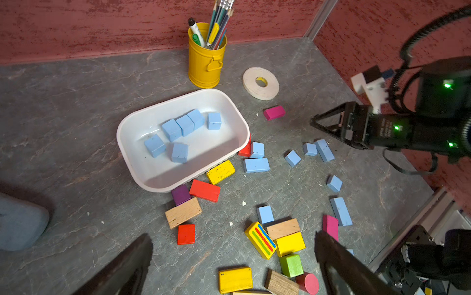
[request] If this photo were cropped to just its right half, would most of the blue block at (337, 202) survive the crop?
a. no
b. yes
[reply] b
[request] If someone said the blue block at (337, 202) is to the right of the red block at (205, 191) in this photo, would they be right?
a. no
b. yes
[reply] b
[request] To separate the wooden block at (185, 211) from the gripper, is it good advice to move the wooden block at (185, 211) toward the camera image's right?
a. yes
b. no
[reply] b
